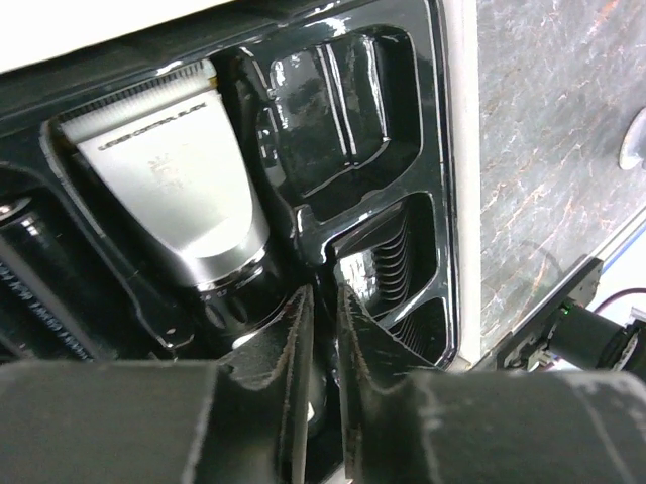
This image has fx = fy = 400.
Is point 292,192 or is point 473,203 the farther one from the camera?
Looking at point 292,192 and point 473,203, the one further back is point 473,203.

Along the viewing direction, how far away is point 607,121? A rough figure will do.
The distance from the camera to point 607,121 is 357 millimetres.

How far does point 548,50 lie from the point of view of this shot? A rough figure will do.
Point 548,50 lies at roughly 261 millimetres from the camera.

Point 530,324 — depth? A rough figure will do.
The range from the camera to point 530,324 is 424 millimetres.

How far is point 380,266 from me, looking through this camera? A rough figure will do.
The distance from the camera to point 380,266 is 164 millimetres.

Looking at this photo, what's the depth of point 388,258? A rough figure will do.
Relative to the camera, point 388,258 sits at a depth of 164 millimetres.

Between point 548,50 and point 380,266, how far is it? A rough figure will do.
From point 380,266 to point 548,50 it is 211 millimetres.

